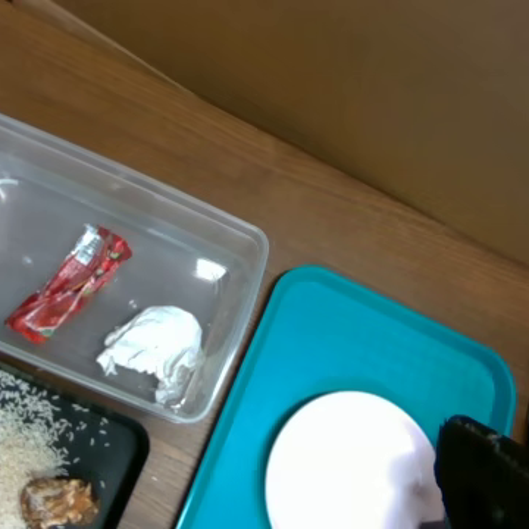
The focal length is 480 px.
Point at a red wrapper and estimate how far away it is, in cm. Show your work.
Position in the image: (100, 252)
Edges: (26, 337), (114, 234)
Apparent size = √((114 - 26)² + (337 - 234)²) = 135 px
Real size ≈ 13.0 cm
Depth = focal length · real size / apparent size = 480 · 13.0 / 135 = 46.2 cm
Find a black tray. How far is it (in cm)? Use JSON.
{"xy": [108, 447], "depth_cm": 46.1}
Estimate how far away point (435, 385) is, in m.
0.540
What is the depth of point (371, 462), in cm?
49.6
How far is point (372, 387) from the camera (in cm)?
52.6
